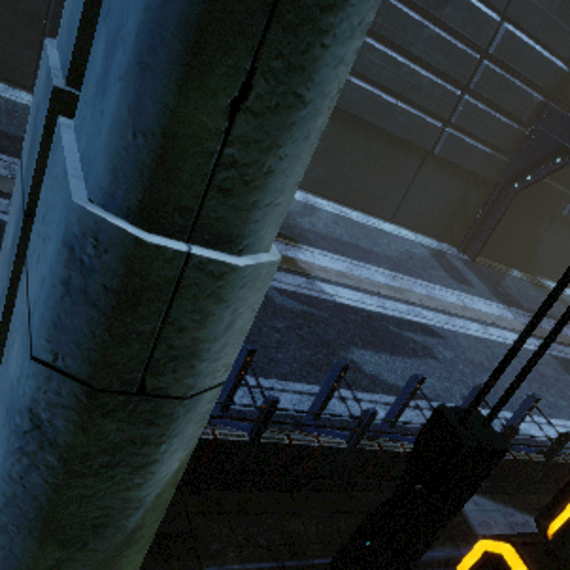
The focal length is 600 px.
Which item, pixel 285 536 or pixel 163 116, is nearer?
pixel 163 116

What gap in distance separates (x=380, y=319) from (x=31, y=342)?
32.4 feet

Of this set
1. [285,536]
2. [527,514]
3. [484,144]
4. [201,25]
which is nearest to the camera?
[201,25]

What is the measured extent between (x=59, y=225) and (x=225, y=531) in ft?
14.4

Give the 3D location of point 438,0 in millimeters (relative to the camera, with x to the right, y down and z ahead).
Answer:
(3792, -6597, 15297)

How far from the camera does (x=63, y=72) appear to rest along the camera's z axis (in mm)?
3238

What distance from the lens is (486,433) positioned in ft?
14.3

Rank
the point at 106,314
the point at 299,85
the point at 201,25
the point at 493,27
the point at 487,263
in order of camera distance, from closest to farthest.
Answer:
the point at 201,25 → the point at 299,85 → the point at 106,314 → the point at 493,27 → the point at 487,263

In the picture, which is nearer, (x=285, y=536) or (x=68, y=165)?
(x=68, y=165)

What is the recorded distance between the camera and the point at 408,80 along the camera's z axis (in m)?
16.1

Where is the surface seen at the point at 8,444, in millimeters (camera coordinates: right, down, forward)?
(-1102, 671, 2599)

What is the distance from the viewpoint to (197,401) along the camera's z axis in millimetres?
2627

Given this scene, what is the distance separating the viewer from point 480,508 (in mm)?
7732

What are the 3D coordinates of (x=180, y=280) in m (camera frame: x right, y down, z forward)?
(-0.35, 0.00, 2.23)

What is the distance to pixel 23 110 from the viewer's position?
1322 centimetres

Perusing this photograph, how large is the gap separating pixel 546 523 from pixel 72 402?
5.00 metres

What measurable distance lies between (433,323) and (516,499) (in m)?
5.24

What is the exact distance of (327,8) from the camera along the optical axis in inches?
77.2

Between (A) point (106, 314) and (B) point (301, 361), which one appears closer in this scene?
(A) point (106, 314)

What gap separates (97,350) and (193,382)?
385 mm

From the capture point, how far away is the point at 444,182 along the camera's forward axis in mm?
18289

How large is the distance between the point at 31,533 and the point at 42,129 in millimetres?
1838

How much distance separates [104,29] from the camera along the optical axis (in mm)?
2424
